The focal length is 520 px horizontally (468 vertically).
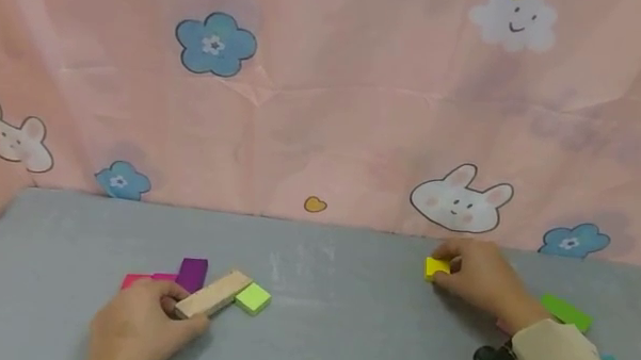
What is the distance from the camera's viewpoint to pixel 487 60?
528mm

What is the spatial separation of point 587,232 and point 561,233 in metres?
0.03

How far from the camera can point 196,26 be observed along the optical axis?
53.5 centimetres

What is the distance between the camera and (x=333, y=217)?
709mm

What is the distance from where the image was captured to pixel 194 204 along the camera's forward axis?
71.6cm

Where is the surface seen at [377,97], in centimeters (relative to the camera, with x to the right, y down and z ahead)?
(6.5, -10.4, 57.8)

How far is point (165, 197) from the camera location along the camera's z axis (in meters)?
0.71

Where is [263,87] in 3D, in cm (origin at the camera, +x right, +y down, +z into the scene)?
(-6.5, -11.6, 57.9)

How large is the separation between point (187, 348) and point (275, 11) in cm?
40.1

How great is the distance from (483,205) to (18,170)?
620 mm

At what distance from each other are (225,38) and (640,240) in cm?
59.1

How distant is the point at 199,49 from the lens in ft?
1.81

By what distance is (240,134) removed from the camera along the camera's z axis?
2.063 feet

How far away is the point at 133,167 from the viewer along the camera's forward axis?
2.268 feet

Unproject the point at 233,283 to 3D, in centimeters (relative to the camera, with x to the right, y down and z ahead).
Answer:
(-10.2, 13.4, 61.0)

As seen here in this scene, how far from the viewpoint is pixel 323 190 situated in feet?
2.25
